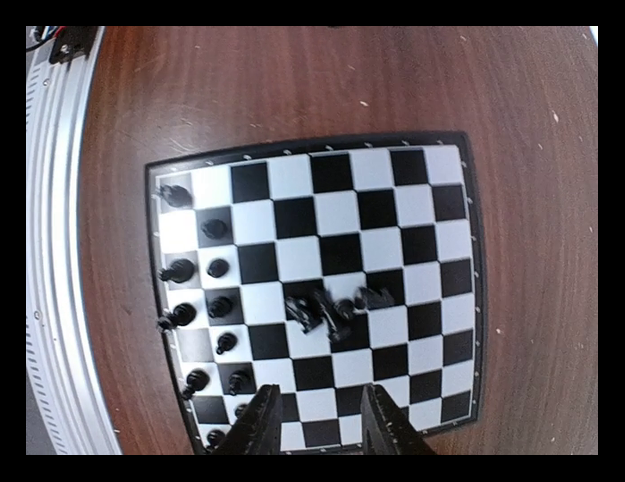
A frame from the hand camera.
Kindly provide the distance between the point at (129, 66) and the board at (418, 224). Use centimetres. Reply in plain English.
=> Around 32.6cm, point to point.
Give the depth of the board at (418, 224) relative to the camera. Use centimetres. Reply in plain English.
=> Depth: 23.3cm.
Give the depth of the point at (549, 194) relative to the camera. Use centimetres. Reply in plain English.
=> Its depth is about 25.5cm.
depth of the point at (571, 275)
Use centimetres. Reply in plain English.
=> I'd estimate 25.6cm.
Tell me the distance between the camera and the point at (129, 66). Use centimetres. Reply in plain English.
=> 24.1cm.
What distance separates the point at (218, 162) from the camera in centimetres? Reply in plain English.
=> Estimated at 22.8cm.
